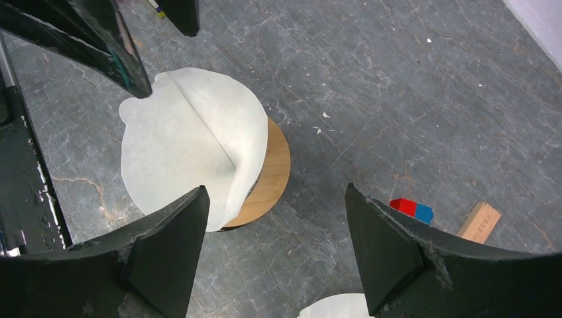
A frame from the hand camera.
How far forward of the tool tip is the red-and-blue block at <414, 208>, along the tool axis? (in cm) About 8.4 cm.
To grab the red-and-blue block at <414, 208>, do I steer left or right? Right.
